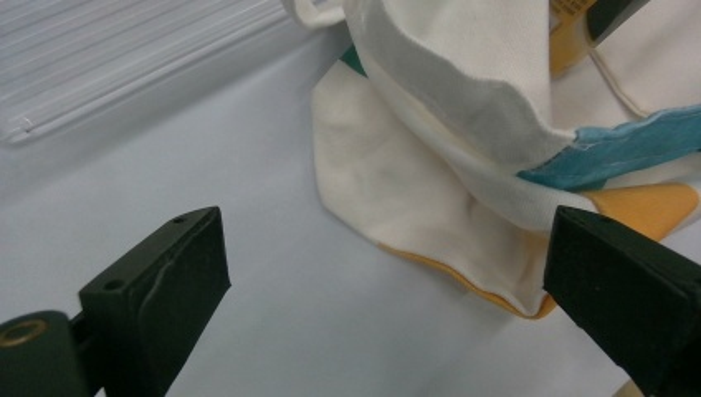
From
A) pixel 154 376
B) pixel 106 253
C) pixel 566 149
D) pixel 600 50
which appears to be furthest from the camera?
pixel 600 50

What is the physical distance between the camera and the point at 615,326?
0.071 meters

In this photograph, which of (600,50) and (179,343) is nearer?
(179,343)

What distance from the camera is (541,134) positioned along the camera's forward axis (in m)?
0.090

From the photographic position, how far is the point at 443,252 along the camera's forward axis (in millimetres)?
160

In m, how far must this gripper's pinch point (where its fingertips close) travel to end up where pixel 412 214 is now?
0.054

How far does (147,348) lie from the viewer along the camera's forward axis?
6.1 cm

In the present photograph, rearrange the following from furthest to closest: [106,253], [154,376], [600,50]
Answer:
[600,50]
[106,253]
[154,376]

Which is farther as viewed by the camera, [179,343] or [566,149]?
[566,149]

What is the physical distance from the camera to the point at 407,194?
164 millimetres

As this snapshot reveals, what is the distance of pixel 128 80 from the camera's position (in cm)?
16.4

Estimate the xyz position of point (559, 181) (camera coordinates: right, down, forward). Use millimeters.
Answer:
(62, -5, 106)

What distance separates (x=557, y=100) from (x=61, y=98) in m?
0.248

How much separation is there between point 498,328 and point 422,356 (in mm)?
40

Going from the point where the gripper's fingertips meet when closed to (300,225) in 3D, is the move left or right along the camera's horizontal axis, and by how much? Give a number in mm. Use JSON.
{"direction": "left", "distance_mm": 32}

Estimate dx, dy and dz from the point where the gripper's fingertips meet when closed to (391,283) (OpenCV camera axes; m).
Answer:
(0.009, 0.031, 0.051)

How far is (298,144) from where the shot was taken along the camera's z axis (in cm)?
16.9

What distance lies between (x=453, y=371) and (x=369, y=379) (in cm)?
4.0

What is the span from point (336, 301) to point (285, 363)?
3.3cm

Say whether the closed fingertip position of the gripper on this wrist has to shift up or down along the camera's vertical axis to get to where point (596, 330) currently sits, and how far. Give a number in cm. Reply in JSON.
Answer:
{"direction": "down", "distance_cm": 2.1}

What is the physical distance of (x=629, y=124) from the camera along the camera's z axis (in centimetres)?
9.0

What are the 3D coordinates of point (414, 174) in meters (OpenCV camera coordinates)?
(0.029, -0.011, 0.163)

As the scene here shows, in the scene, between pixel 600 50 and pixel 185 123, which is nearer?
pixel 185 123

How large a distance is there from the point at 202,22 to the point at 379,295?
6.15 inches

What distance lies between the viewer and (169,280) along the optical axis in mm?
68

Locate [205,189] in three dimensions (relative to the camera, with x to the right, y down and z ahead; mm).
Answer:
(-65, -4, 159)

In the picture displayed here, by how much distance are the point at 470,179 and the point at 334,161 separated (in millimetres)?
62
